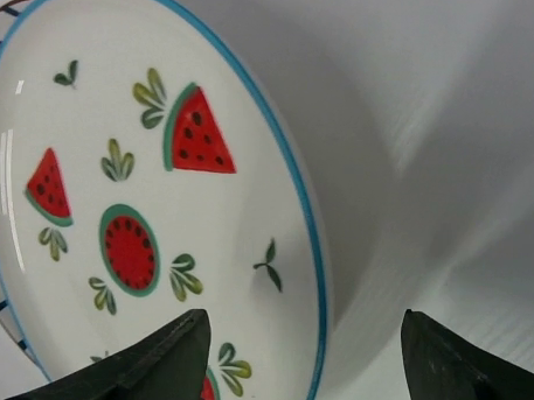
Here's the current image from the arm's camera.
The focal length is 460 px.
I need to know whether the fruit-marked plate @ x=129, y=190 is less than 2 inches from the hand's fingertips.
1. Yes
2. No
2
